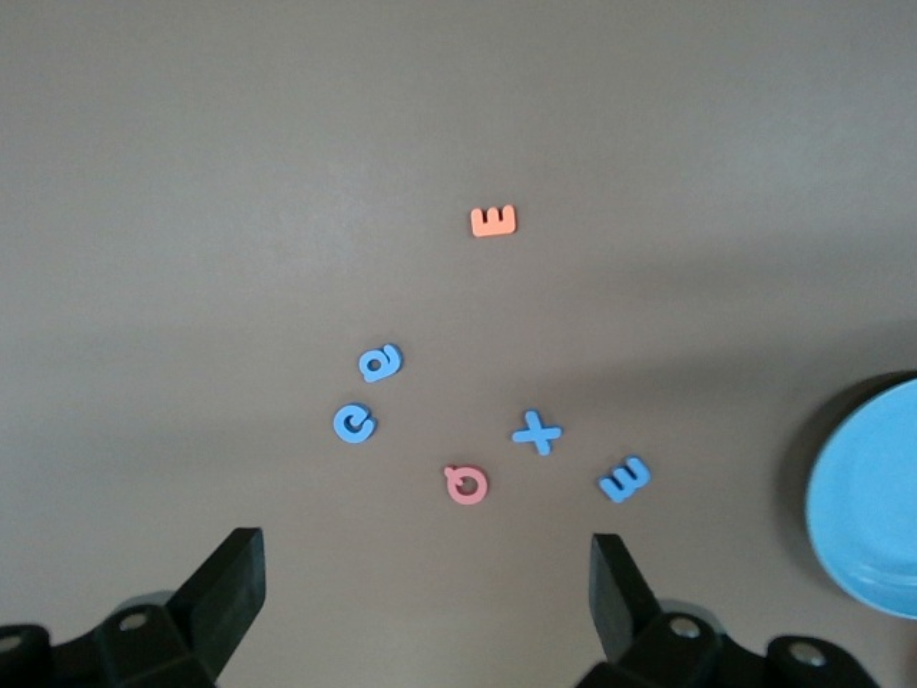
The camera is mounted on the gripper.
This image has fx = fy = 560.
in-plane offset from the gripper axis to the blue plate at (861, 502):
right: 32 centimeters, then down: 8 centimeters
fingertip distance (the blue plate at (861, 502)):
42 centimeters
